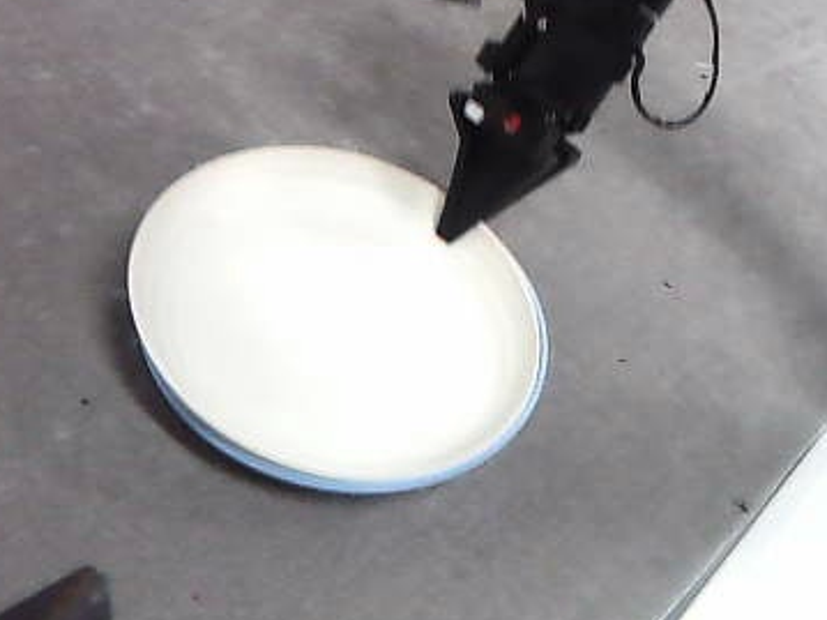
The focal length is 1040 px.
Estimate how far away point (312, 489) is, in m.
0.482
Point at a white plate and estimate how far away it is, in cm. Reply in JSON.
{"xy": [348, 351], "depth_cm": 52.9}
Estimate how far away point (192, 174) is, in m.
0.529
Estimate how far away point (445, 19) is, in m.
0.779
